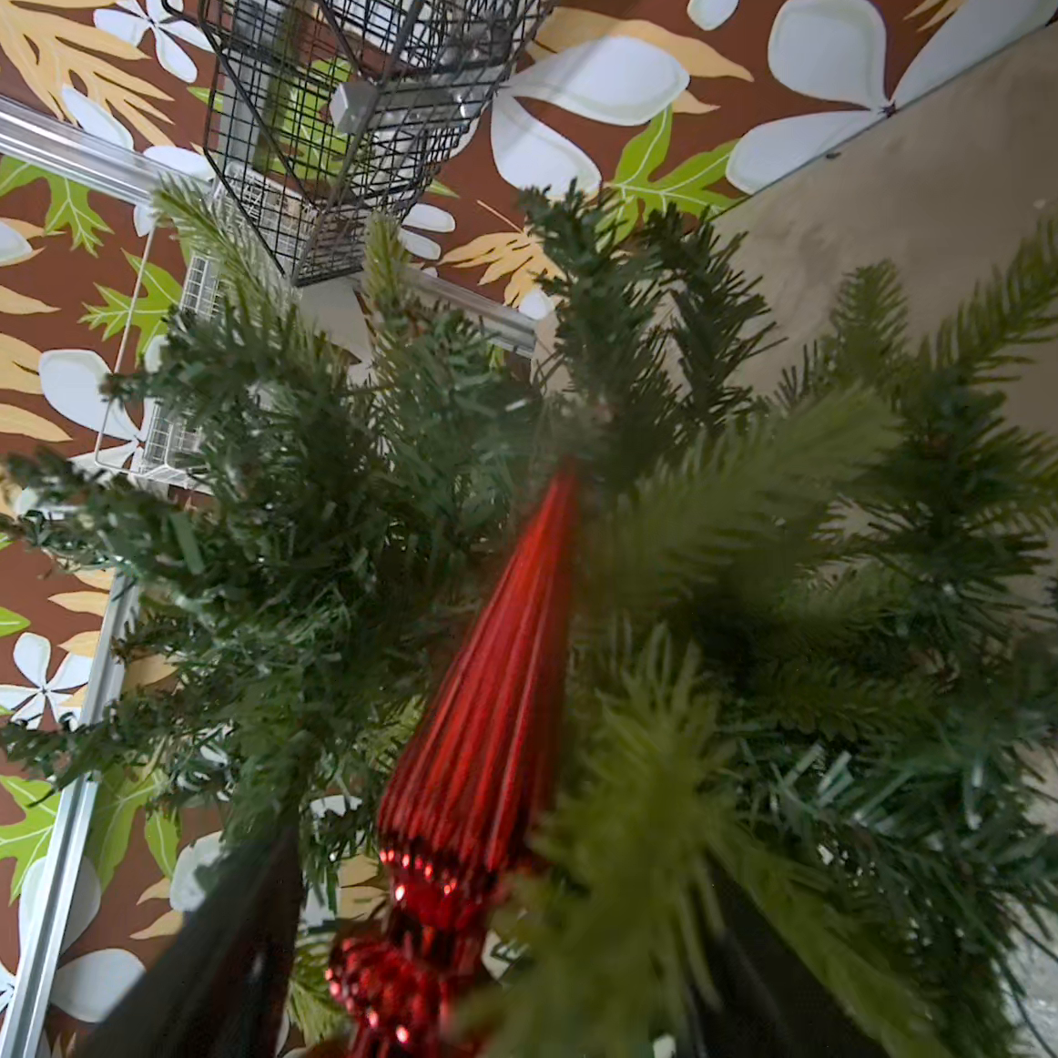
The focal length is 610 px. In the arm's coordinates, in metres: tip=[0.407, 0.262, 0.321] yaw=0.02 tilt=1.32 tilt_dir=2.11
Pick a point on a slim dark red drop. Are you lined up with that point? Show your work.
Slim dark red drop: pixel (489, 723)
Where the gripper would land if lowered vertically: (474, 859)
Gap right in the picture ≈ 0.004 m
Gap up in the picture ≈ 0.018 m
Picture right, in the arm's axes = (cos(yaw), sin(yaw)) = (cos(0.02), sin(0.02)) = (1.000, 0.020)
Picture up, in the arm's axes = (-sin(yaw), cos(yaw)) = (-0.020, 1.000)
Move = gap right × picture right + gap up × picture up = 0.004 × (1.000, 0.020) + 0.018 × (-0.020, 1.000) = (0.004, 0.018) m
Target = tip + move = (0.407, 0.262) + (0.004, 0.018) = (0.411, 0.280) m
Length of the move = √(0.004² + 0.018²) = 0.018 m
Lined up (within 0.02 m)? 0.018 < 0.02, so yes
